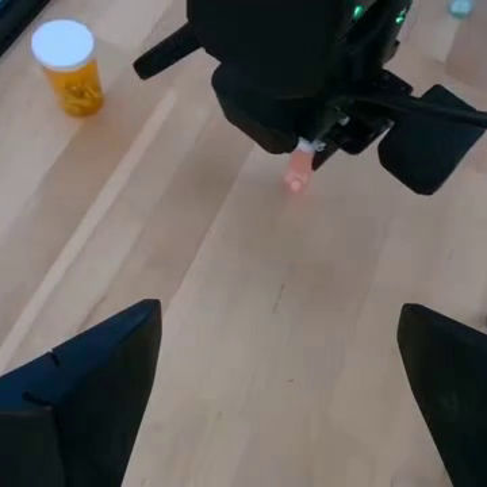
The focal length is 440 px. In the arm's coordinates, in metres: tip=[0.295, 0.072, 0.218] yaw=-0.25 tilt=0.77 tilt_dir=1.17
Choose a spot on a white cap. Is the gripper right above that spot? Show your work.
White cap: at (62, 42)
Where the gripper would land: (212, 398)
Gap right in the picture ≈ -0.126 m
Gap up in the picture ≈ 0.248 m
Picture right, in the arm's axes = (cos(yaw), sin(yaw)) = (cos(-0.25), sin(-0.25)) = (0.969, -0.247)
Picture up, in the arm's axes = (-sin(yaw), cos(yaw)) = (0.247, 0.969)
Move = gap right * picture right + gap up * picture up = -0.126 * (0.969, -0.247) + 0.248 * (0.247, 0.969) = (-0.061, 0.271) m
Goal = tip + move = (0.295, 0.072) + (-0.061, 0.271) = (0.234, 0.343) m
Distance to move = sqrt((-0.061)^2 + 0.271^2) = 0.278 m
Lined up (within 0.02 m)? 0.278 >= 0.02, so no
